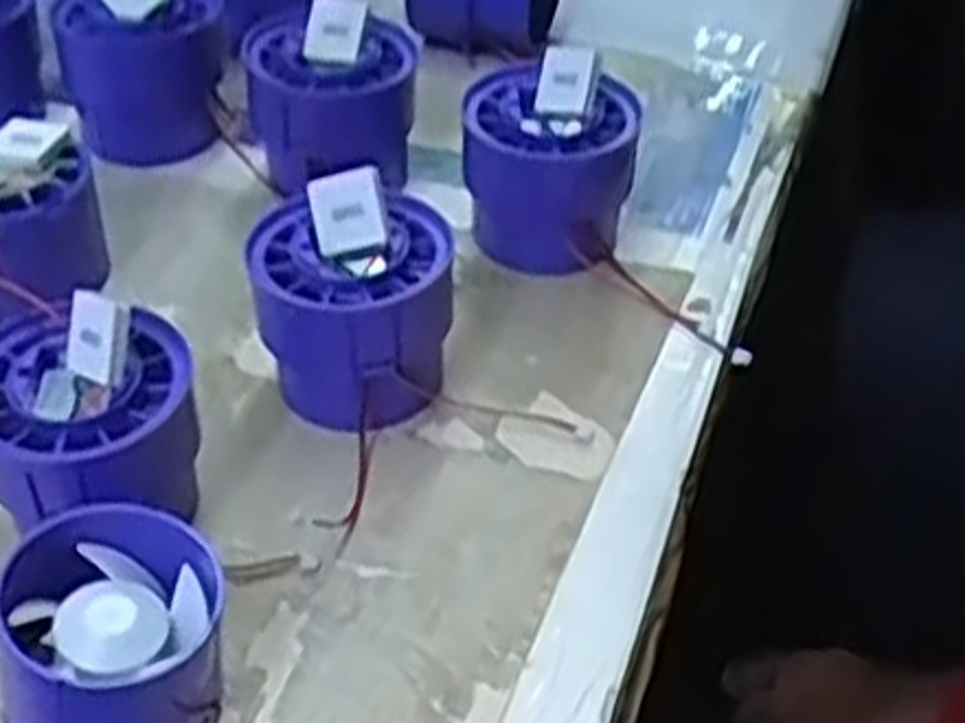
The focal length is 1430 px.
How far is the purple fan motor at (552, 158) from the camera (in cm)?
45.3
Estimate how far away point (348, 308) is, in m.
0.372
